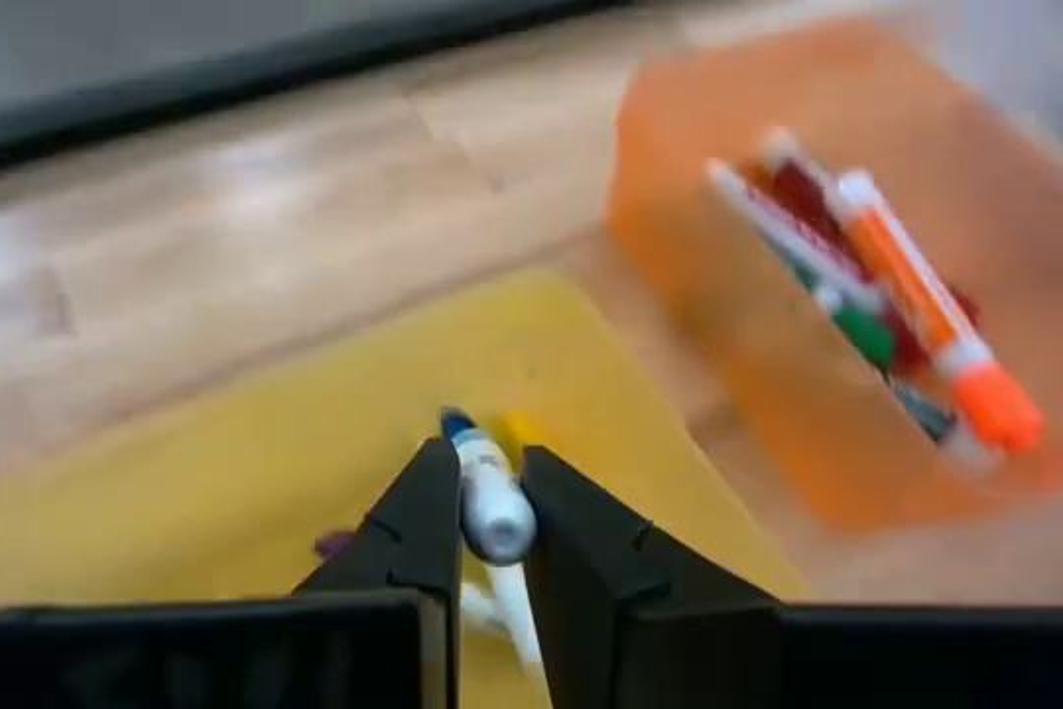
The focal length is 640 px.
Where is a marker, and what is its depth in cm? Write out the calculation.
Pixel: (995, 404)
Opposite edges: (837, 187), (1027, 449)
Size in the image = √((1027 − 837)² + (449 − 187)²) = 324 px
True size ≈ 11.8 cm
Depth = focal length × true size / size in the image = 640 × 11.8 / 324 = 23.3 cm
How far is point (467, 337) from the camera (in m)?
0.254
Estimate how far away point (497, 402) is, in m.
0.241
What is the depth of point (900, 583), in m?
0.215
